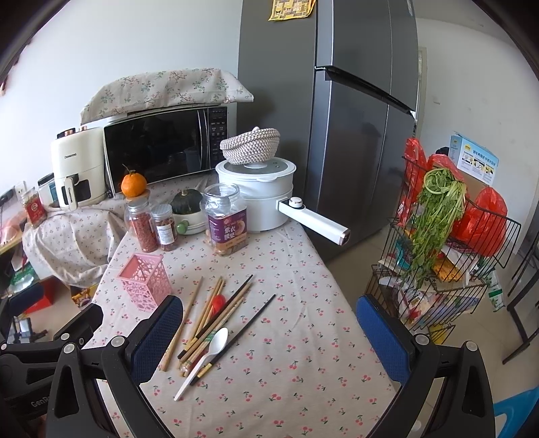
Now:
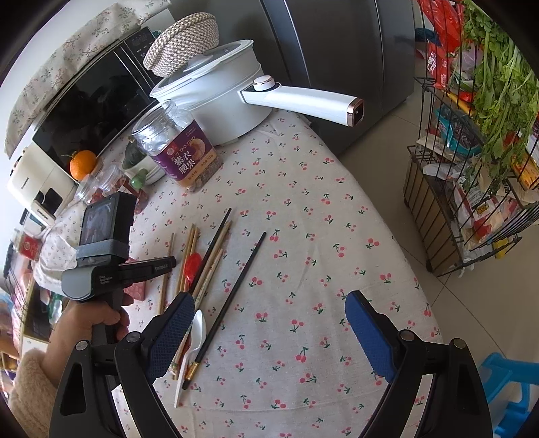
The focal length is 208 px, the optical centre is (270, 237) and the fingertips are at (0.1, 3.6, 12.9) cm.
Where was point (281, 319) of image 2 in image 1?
[280, 344]
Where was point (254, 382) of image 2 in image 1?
[257, 382]
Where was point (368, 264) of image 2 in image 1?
[337, 321]
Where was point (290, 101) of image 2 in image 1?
[307, 220]
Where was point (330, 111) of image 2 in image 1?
[330, 233]
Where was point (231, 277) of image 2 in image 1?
[248, 315]
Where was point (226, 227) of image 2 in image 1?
[247, 286]
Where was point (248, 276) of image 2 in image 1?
[260, 316]
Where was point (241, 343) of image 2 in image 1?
[250, 355]
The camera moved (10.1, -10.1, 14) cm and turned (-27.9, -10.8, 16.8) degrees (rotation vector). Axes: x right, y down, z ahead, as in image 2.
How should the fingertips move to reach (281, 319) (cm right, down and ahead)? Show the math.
Same point in image 1: (280, 344)
Lens distortion: too large to triangulate
Depth ≈ 22.4 cm
Right of the camera ≈ 1.2 cm
Down from the camera ≈ 9.4 cm
From the fingertips = (right, down, depth) - fingertips = (1.2, 9.4, 22.4) - (0.1, 3.6, 12.9) = (1.1, 5.8, 9.5) cm
Would the fingertips close on that exact spot? no
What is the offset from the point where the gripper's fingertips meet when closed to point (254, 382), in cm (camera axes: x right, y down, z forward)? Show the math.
Same point in image 1: (257, 382)
Lens distortion: large, but it has little effect on this depth
Without the rotation = (257, 382) rotated by (27.9, 10.8, -16.8) degrees = (318, 258)
Parallax in y = 258 - 382 = -124 px
Pixels from centre = 258 - 237 = 21 px
Depth = (focal length · move down - pixels from centre · move ahead) / parallax = (208 · (-10.1) - 21 · 14) / (-124) = (-2100.8 - 294) / (-124) = -2394.8 / (-124) = 19.3 cm
Right of the camera ≈ -1.9 cm
Down from the camera ≈ 16.5 cm
From the fingertips = (right, down, depth) - fingertips = (-1.9, 16.5, 19.3) - (0.1, 3.6, 12.9) = (-2.0, 12.9, 6.4) cm
Would the fingertips close on that exact spot? no
